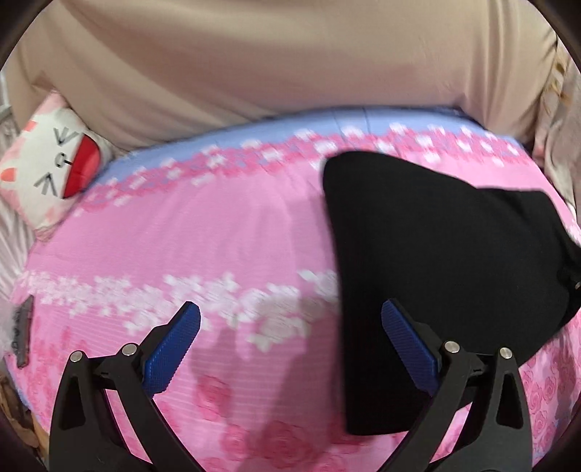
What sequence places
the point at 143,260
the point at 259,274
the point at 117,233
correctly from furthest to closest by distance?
the point at 117,233 > the point at 143,260 > the point at 259,274

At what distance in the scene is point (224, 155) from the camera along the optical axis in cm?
37.7

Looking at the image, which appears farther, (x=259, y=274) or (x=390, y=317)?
(x=259, y=274)

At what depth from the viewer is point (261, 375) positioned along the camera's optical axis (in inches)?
5.74

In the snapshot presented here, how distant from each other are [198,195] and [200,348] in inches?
8.60

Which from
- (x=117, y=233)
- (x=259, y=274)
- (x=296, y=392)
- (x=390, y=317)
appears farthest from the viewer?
(x=117, y=233)

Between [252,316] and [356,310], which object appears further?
[252,316]

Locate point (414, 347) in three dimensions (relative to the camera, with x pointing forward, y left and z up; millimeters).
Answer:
(74, -53, -47)

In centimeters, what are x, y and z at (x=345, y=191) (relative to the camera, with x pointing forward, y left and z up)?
(22.4, -5.9, 4.6)

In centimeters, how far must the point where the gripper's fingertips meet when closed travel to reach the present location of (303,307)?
5.5

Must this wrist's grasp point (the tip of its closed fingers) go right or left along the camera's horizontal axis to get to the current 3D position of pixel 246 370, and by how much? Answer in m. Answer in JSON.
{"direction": "left", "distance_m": 0.032}

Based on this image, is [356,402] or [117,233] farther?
[117,233]

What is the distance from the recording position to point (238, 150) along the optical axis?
38.1cm

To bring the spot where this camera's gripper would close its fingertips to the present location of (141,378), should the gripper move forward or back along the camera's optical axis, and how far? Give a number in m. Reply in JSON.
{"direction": "back", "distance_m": 0.076}

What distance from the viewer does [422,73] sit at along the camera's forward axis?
27.8cm

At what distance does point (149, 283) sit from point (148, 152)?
43.1 centimetres

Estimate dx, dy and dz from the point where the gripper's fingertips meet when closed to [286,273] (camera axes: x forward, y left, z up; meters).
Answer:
(0.072, 0.001, 0.001)

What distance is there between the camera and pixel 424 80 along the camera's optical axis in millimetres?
292

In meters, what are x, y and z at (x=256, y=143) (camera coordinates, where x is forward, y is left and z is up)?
(0.389, 0.060, 0.173)

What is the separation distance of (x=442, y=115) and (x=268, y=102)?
41.1cm

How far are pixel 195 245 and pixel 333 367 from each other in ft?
0.63

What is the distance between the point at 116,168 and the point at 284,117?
479 millimetres

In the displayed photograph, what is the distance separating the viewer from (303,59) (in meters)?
0.28

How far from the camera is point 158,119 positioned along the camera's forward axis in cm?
39.7

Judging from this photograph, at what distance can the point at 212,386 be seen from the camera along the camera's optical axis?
0.14 m

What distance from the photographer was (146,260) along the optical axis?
0.23 metres

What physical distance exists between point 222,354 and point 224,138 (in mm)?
412
